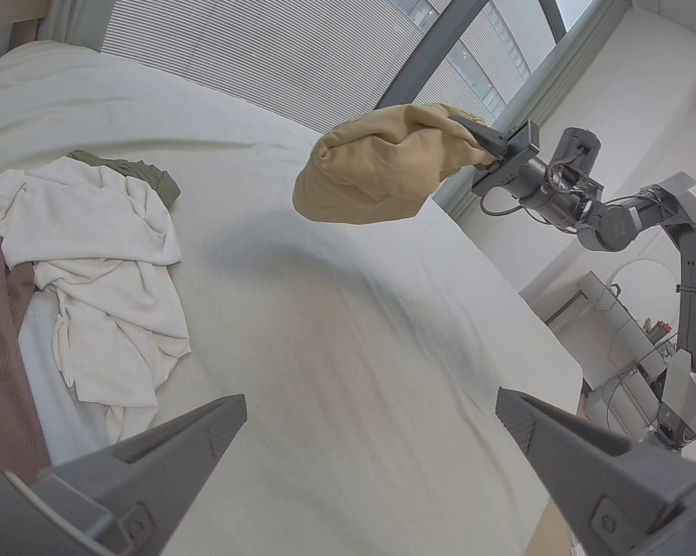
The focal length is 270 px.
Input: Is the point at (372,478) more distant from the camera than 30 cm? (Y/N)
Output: N
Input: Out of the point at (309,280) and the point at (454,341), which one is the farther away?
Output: Of the point at (309,280) and the point at (454,341), the one sitting further away is the point at (454,341).
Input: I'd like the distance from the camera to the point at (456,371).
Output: The depth at the point at (456,371) is 41.4 cm.
